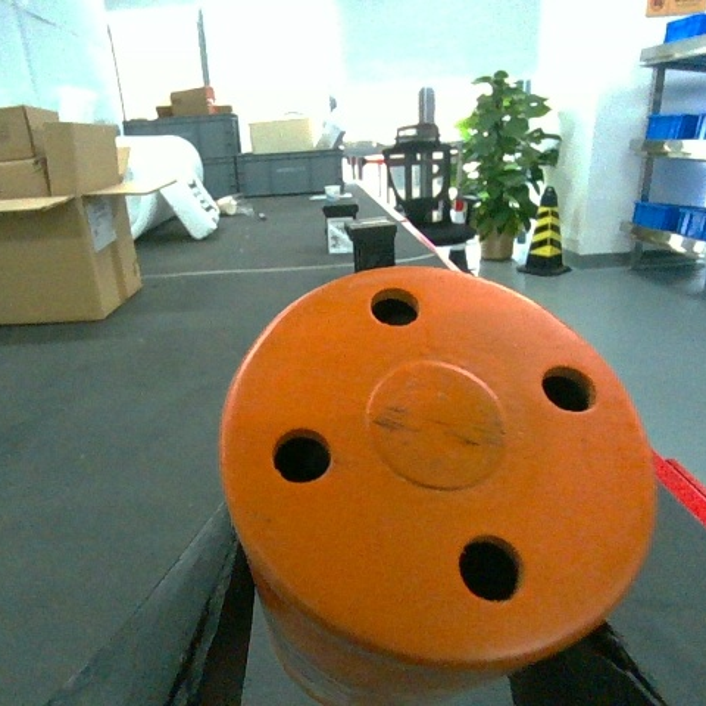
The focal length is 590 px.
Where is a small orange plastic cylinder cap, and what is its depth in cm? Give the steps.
Location: (439, 481)
Endpoints: (370, 270), (504, 672)
Apparent span = √((504 − 370)² + (672 − 270)²) = 424 px
Real span ≈ 4.8 cm
Distance = focal length × real span / apparent span = 590 × 4.8 / 424 = 6.7 cm
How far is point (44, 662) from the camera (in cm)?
42.5
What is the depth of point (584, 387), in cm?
6.8
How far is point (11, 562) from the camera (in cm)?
52.9
